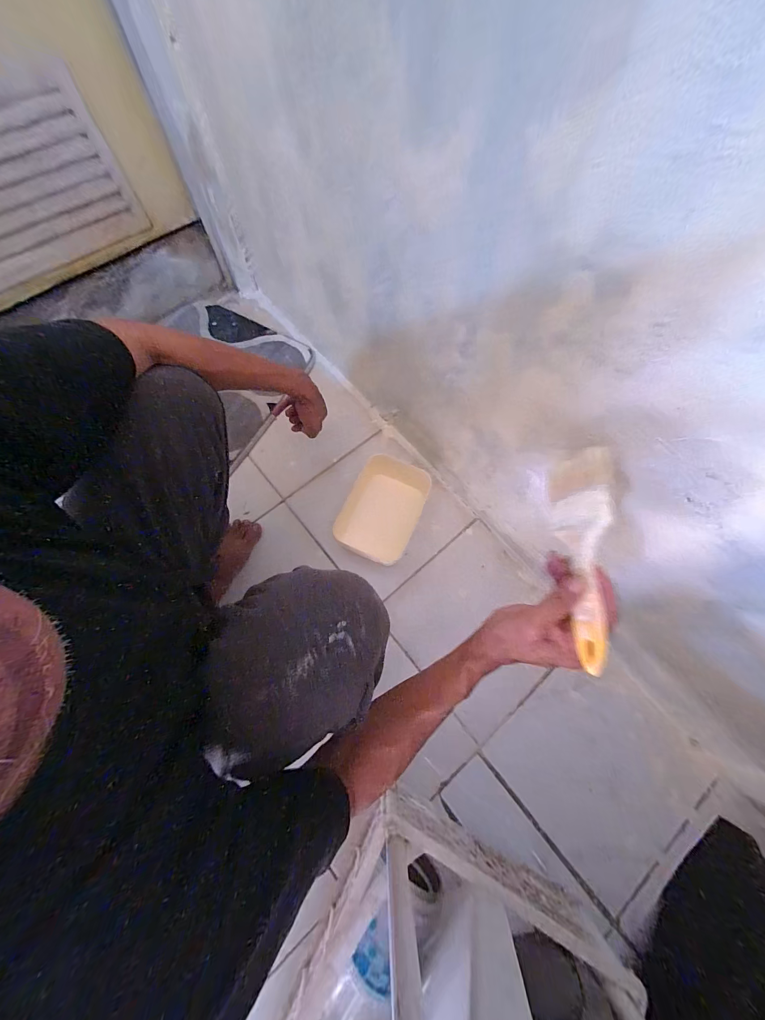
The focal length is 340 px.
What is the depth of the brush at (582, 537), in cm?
32.4
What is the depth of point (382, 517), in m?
0.664
